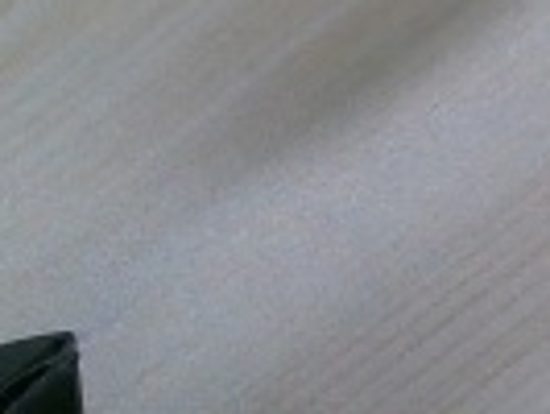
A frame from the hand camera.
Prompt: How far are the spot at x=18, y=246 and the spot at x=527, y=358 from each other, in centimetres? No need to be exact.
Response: 7 cm.

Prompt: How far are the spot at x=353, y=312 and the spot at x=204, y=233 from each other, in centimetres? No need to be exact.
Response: 2 cm.

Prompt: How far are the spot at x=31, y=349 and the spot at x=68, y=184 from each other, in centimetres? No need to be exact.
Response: 5 cm.

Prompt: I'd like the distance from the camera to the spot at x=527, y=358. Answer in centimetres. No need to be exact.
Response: 11 cm.

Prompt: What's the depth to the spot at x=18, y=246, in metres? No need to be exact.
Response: 0.13 m.

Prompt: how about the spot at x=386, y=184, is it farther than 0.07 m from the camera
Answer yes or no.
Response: Yes.

